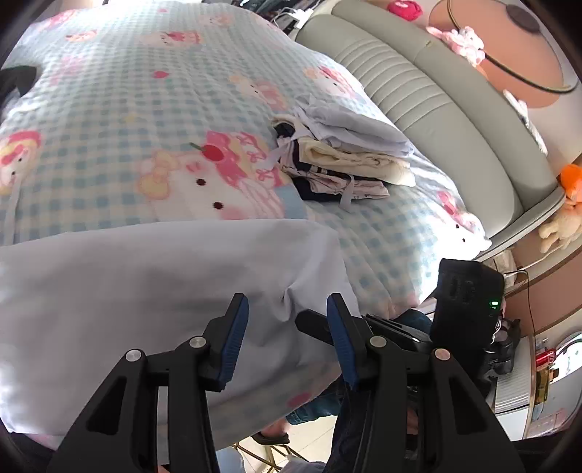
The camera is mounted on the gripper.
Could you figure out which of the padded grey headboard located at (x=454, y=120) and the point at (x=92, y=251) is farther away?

The padded grey headboard located at (x=454, y=120).

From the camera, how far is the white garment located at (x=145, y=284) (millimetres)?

About 133 mm.

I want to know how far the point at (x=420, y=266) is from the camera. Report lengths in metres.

About 0.331 m.

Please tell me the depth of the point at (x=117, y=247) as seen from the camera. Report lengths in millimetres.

About 131 mm.

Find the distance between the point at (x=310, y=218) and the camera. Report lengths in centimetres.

About 28.6 cm.

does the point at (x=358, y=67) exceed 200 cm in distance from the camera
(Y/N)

N.

